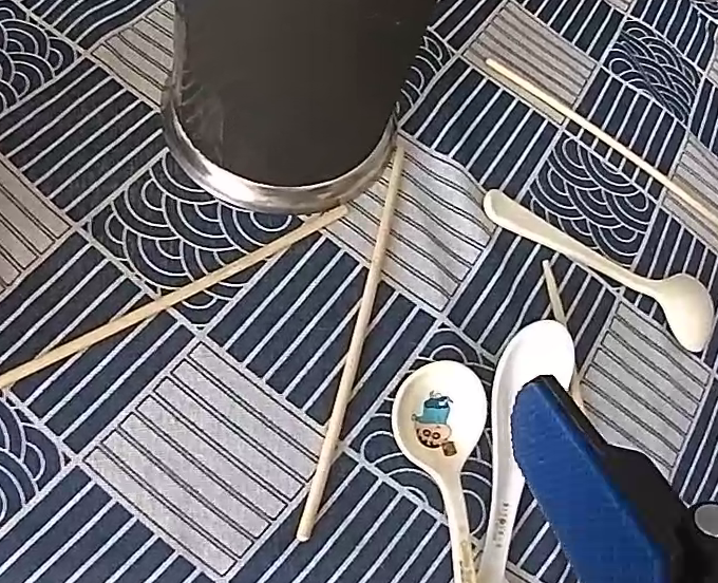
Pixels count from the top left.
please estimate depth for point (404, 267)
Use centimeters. Around 30.4 centimeters.
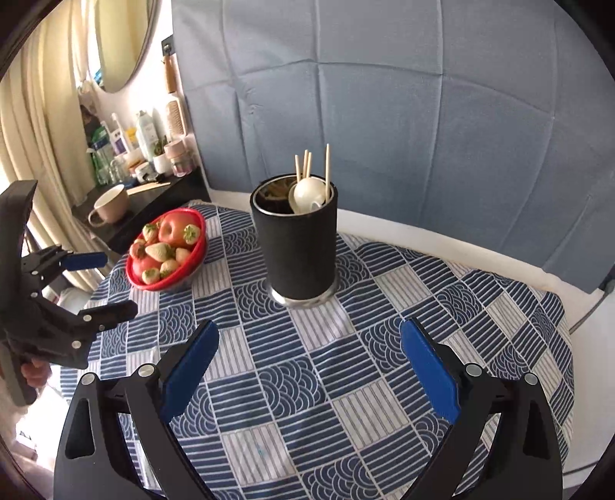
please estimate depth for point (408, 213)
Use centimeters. Around 44.0 centimeters.
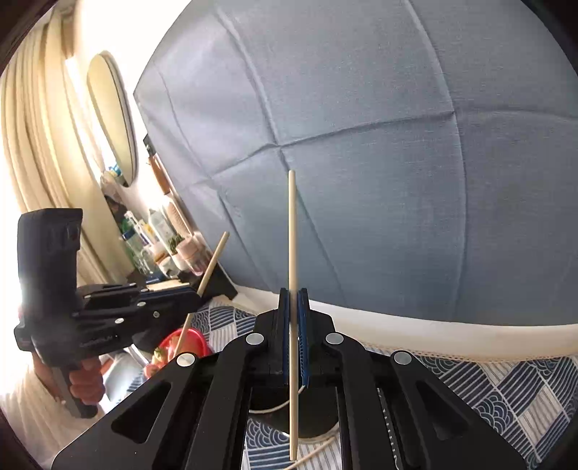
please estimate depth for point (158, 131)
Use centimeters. Around 40.4 centimeters.
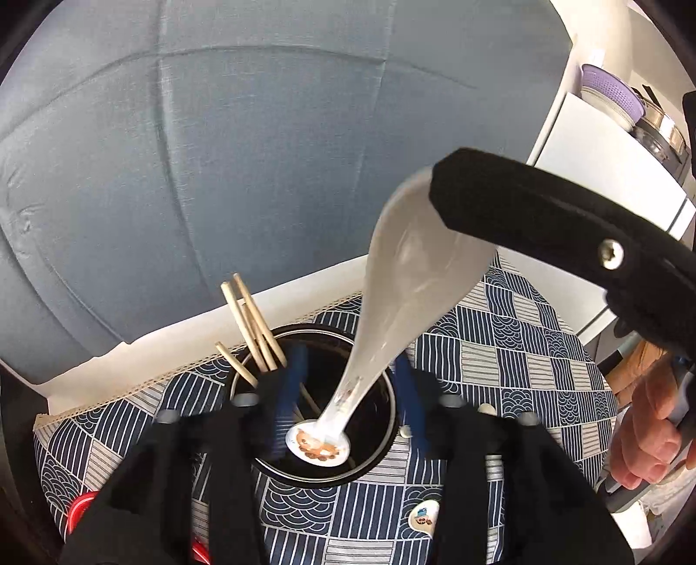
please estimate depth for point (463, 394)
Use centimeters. Around 32.9 centimeters.
